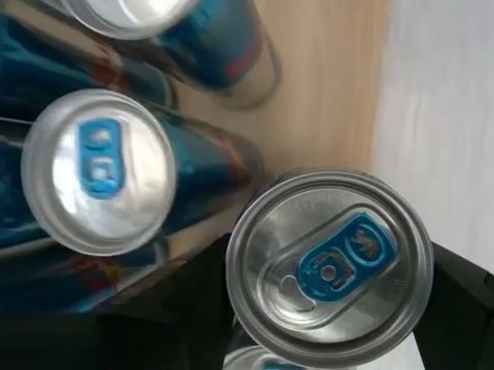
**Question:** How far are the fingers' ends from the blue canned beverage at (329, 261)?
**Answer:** My estimate: 2.3 cm.

